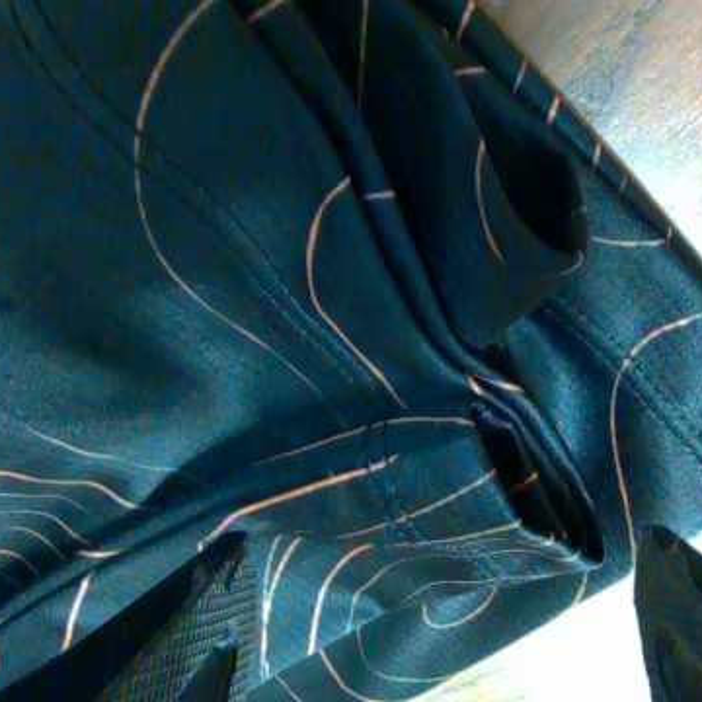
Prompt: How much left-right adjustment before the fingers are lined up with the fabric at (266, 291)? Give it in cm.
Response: With respect to the gripper tips, the lateral displacement of the fabric at (266, 291) is 2.7 cm left.

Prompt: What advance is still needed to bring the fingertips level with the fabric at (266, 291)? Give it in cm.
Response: Along where the gripper points, the separation between its tips and the fabric at (266, 291) is 2.0 cm.

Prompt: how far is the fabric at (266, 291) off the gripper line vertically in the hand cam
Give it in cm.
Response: Seen from the wrist camera, the fabric at (266, 291) sits off the gripper axis vertically, at 3.9 cm up.

